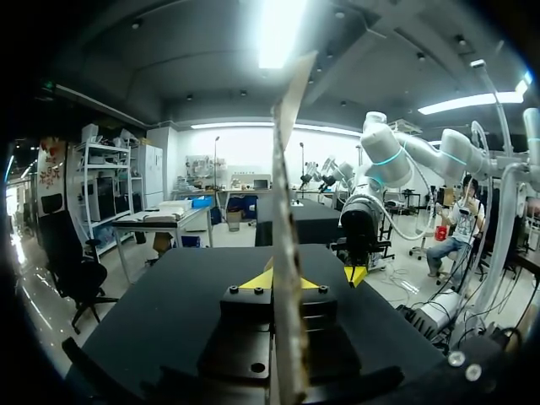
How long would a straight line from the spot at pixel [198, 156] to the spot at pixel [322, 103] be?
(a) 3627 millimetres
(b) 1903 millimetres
(a)

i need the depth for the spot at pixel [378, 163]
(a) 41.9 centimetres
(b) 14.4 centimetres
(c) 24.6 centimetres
(a)

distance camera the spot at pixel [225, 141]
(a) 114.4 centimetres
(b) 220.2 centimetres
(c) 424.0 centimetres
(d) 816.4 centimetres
(c)

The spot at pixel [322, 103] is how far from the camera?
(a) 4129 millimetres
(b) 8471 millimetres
(a)

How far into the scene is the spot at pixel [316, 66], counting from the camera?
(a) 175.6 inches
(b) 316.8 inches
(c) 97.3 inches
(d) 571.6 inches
(c)

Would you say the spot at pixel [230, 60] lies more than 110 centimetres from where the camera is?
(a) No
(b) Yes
(b)

